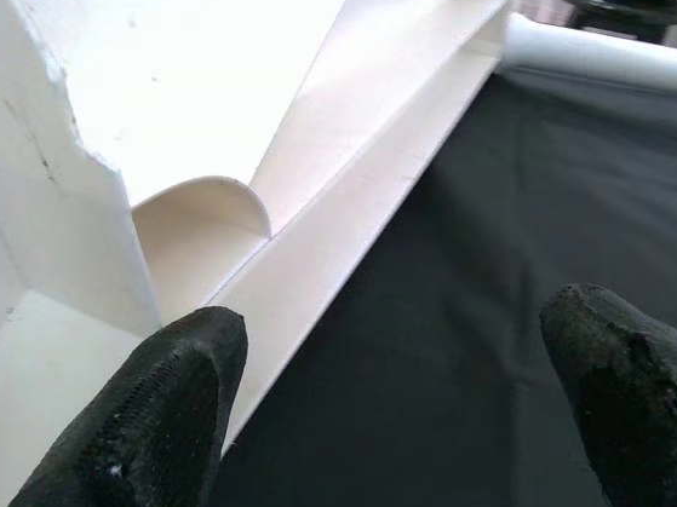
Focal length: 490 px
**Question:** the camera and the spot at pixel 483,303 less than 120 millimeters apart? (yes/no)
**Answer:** no

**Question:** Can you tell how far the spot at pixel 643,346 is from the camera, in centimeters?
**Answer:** 6.8 centimeters

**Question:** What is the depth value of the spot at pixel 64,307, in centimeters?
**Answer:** 13.1 centimeters

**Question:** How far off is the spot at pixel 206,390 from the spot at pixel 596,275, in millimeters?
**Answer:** 268 millimeters

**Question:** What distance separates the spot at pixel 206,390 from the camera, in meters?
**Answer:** 0.080 meters

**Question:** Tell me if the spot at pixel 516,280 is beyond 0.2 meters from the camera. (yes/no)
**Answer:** yes

